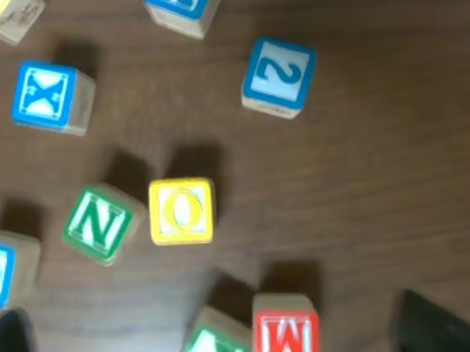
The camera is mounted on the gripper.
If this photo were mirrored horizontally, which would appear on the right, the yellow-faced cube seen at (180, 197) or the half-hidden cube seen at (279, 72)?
the yellow-faced cube

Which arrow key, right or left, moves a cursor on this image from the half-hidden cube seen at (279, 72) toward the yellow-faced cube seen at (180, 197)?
left

